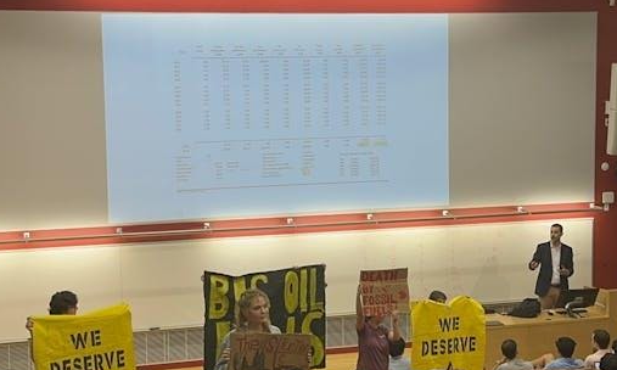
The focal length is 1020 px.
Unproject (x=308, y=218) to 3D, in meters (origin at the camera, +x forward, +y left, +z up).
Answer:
(12.35, 0.00, -0.41)

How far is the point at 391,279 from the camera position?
789 cm

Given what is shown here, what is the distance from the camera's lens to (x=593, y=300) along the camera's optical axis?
37.7 feet

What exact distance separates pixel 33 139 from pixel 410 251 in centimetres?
468

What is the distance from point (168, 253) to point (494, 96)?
14.8 ft

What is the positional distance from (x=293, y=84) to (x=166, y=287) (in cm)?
283

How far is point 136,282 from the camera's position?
1185cm

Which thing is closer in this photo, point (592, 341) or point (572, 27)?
point (592, 341)

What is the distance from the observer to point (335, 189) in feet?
40.9

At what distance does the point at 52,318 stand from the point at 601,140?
8.81m

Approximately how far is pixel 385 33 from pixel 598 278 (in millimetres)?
4393

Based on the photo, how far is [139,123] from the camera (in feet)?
38.6

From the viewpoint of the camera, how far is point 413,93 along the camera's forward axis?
12612 millimetres

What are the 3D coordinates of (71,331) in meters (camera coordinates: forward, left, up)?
(6.72, 1.54, -0.95)

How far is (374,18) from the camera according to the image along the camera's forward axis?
12465 millimetres

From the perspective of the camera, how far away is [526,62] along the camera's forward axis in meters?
13.0

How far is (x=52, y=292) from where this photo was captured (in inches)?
452

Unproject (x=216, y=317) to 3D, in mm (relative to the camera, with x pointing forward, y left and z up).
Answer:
(7433, 668, -957)

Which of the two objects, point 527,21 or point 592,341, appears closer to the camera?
point 592,341

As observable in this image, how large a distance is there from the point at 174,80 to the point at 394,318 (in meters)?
4.93
